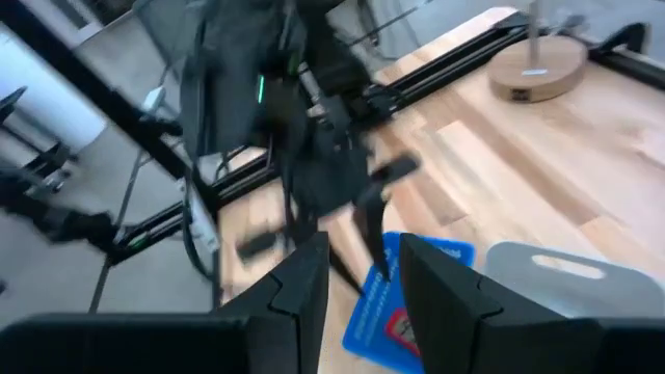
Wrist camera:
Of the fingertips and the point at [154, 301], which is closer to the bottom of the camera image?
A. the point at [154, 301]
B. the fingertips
A
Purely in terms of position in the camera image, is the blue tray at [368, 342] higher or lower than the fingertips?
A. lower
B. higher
A
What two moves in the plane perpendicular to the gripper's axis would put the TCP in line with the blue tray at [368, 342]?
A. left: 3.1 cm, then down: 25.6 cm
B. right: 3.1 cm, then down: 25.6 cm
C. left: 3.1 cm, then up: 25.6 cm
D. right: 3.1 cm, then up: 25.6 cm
B
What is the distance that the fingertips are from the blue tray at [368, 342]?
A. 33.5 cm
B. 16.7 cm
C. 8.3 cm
A
